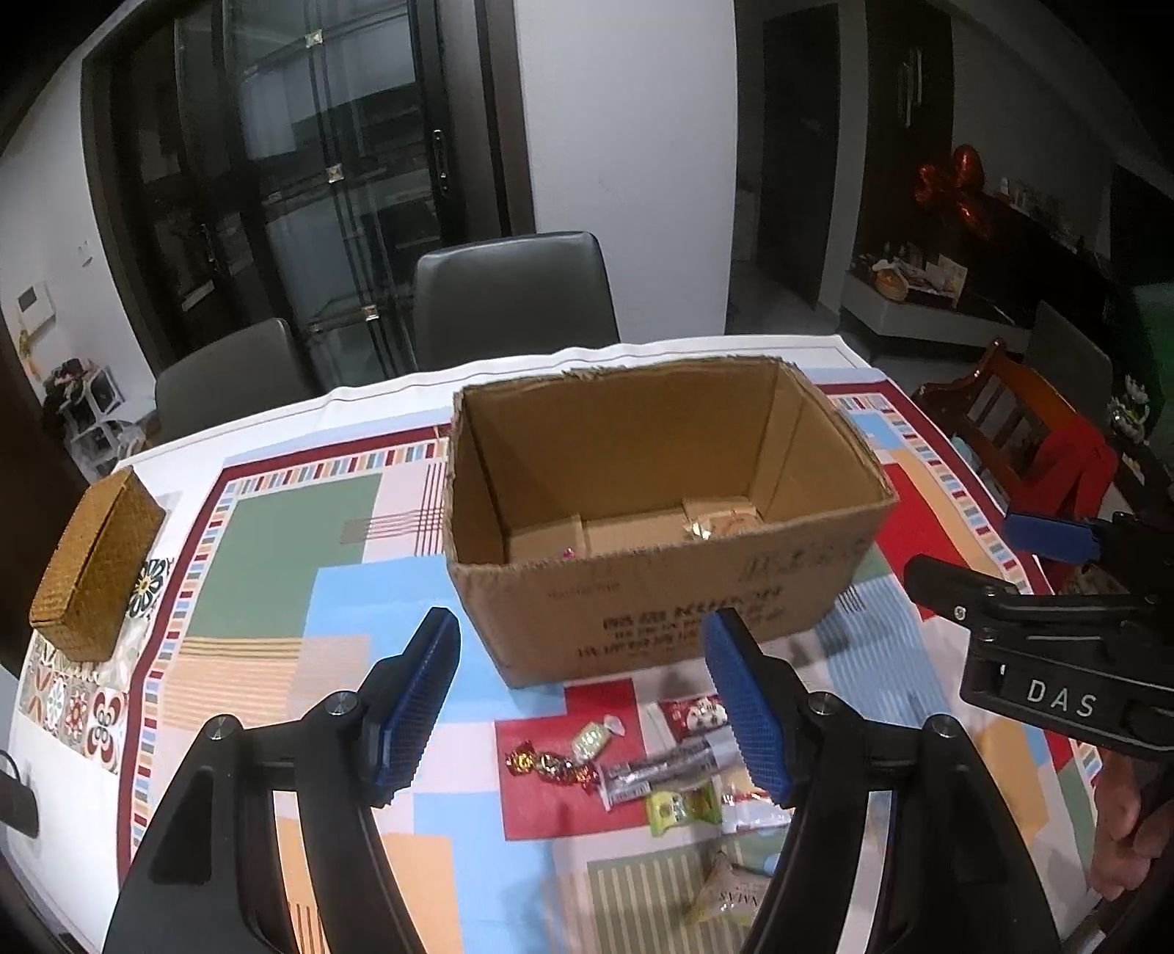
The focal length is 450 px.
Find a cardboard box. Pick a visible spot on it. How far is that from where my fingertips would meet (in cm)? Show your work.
Where the fingertips would meet: pixel (580, 616), depth ≈ 13.1 cm
Cardboard box: pixel (625, 465), depth ≈ 34.4 cm
Ahead = object depth - fingertip depth = 34.4 - 13.1 = 21.3 cm
Right of the fingertips ≈ 3.4 cm
Down from the fingertips ≈ -6.0 cm
Distance = sqrt(ahead^2 + right^2 + down^2) = sqrt(21.3^2 + 3.4^2 + (-6.0)^2) = 22.4 cm
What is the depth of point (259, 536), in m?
0.406
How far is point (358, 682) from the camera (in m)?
0.294
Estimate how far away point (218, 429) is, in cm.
58.3
